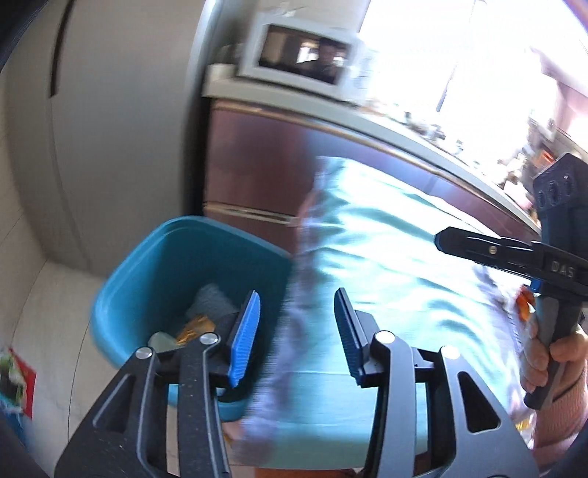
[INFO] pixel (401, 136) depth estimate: 563 mm
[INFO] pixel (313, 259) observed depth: 209 mm
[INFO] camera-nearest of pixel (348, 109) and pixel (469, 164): pixel (348, 109)
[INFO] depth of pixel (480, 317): 193 mm
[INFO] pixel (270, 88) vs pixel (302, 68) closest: pixel (270, 88)
